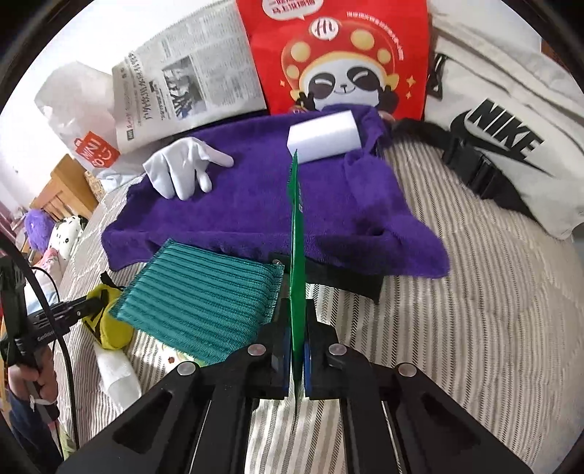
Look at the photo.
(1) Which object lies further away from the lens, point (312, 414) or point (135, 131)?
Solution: point (135, 131)
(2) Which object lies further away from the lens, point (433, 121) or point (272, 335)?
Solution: point (433, 121)
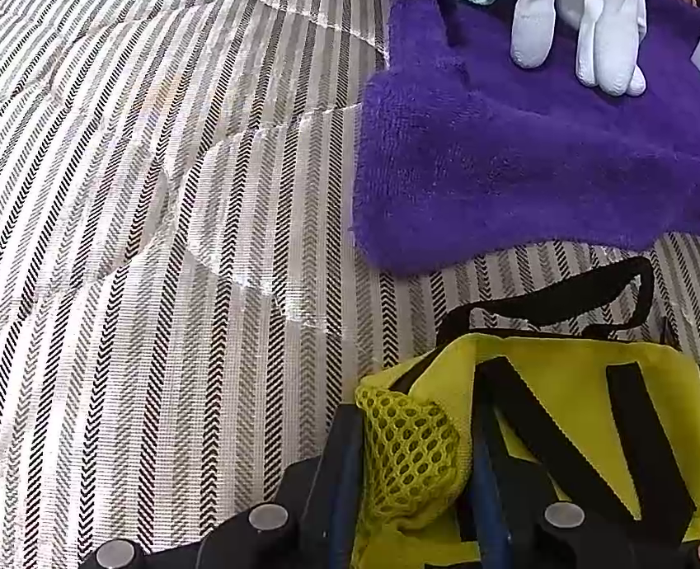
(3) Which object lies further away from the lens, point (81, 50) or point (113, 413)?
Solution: point (81, 50)
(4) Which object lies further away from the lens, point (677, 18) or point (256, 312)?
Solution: point (677, 18)
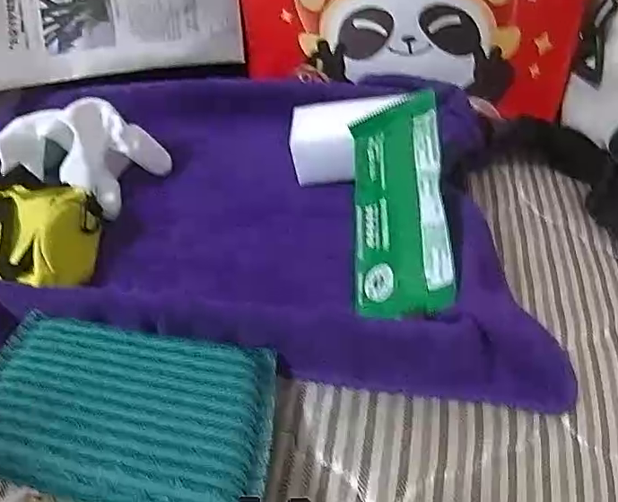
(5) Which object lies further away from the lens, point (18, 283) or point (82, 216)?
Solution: point (82, 216)
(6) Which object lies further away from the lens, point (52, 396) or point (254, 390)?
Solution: point (254, 390)
